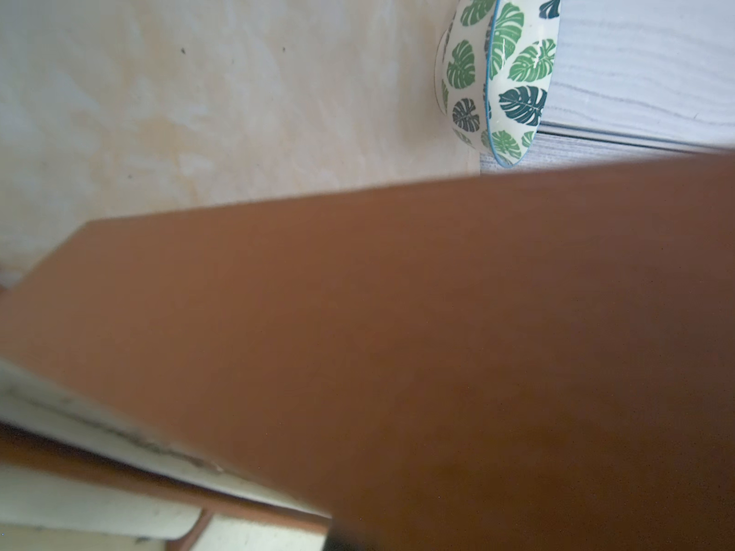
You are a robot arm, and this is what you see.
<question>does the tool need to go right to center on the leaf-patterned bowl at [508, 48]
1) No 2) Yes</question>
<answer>2</answer>
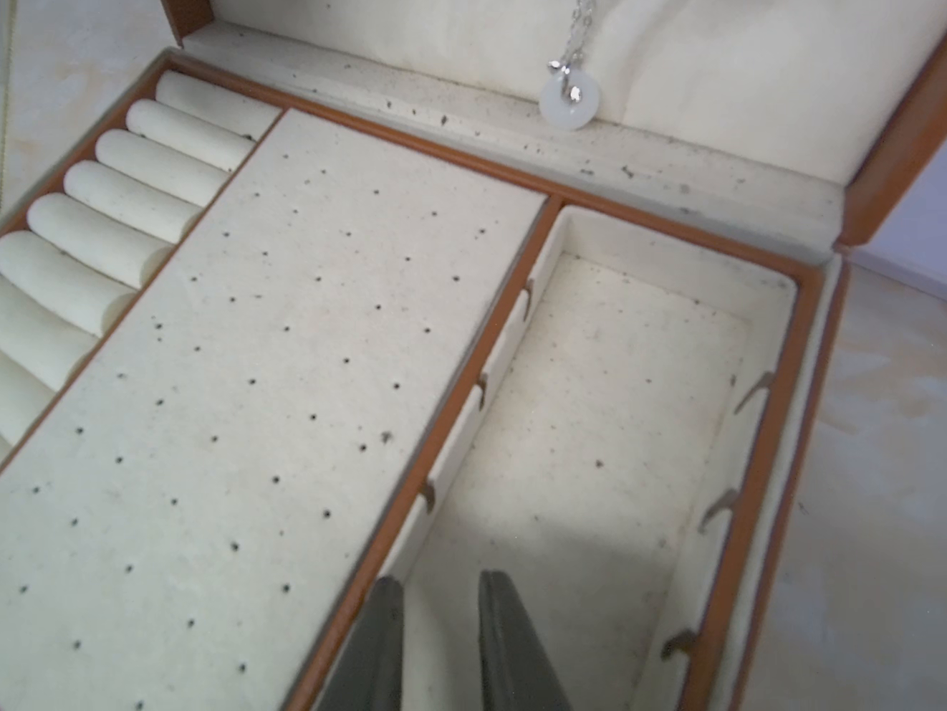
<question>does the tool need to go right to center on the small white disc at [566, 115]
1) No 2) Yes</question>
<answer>2</answer>
